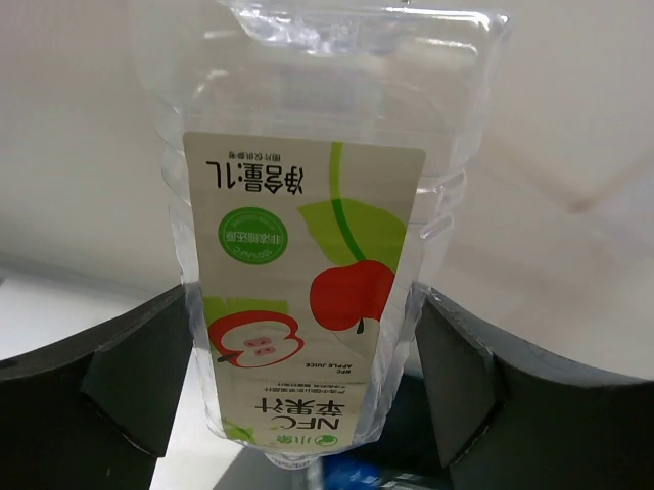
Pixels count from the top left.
which nearer pixel (x=46, y=245) vs pixel (x=96, y=343) = pixel (x=96, y=343)
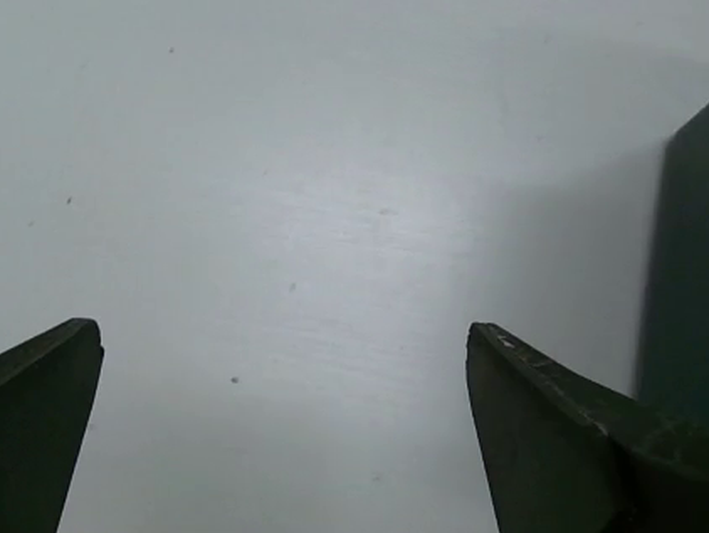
which nearer pixel (x=46, y=458) vs pixel (x=105, y=266) = pixel (x=46, y=458)
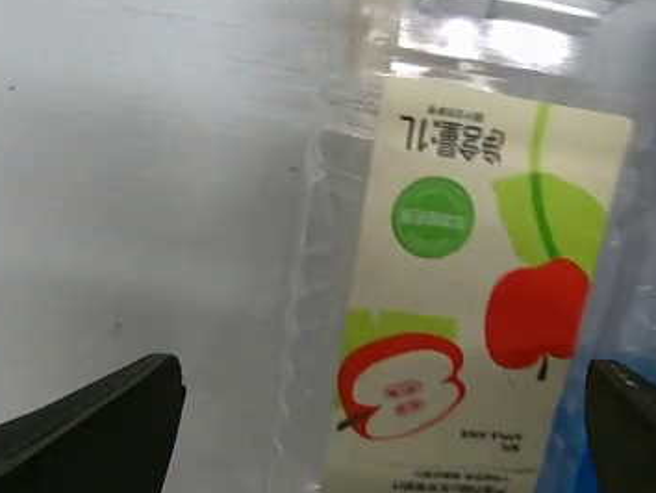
which nearer pixel (x=571, y=104) vs pixel (x=264, y=232) = pixel (x=571, y=104)
